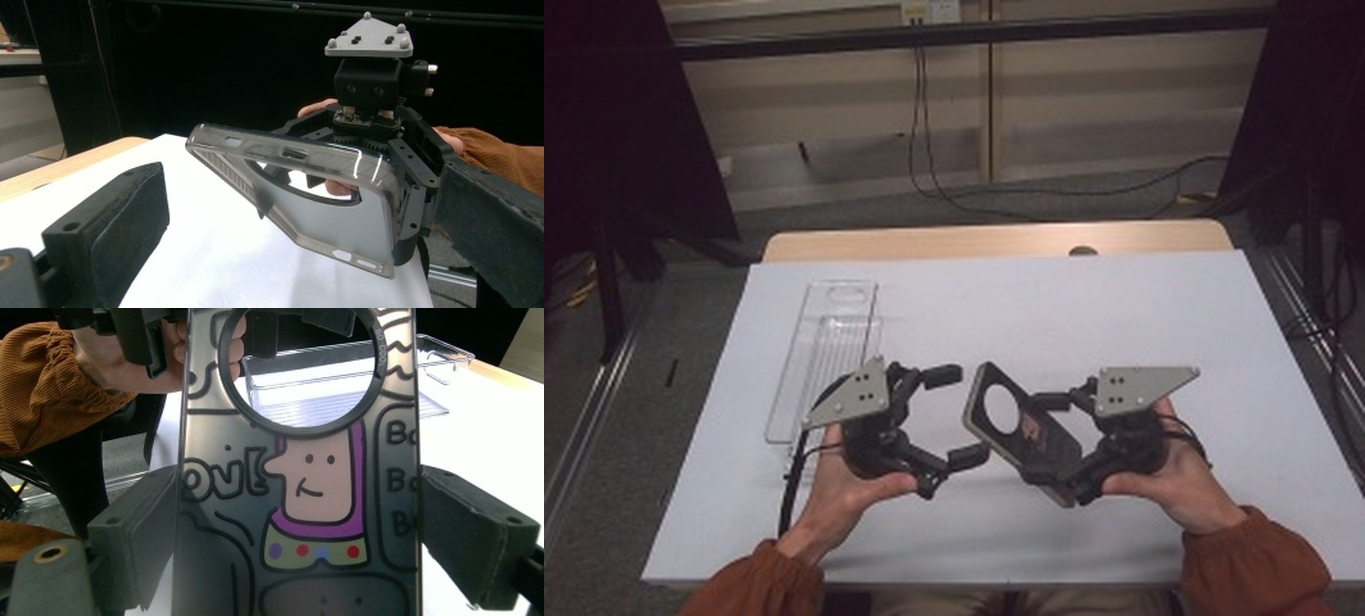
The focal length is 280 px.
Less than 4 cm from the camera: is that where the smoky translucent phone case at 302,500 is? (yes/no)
no
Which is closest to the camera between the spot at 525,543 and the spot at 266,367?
the spot at 525,543
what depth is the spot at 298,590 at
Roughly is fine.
~7 cm
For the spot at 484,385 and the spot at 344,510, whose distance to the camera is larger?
the spot at 484,385
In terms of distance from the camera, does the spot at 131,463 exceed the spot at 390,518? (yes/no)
yes
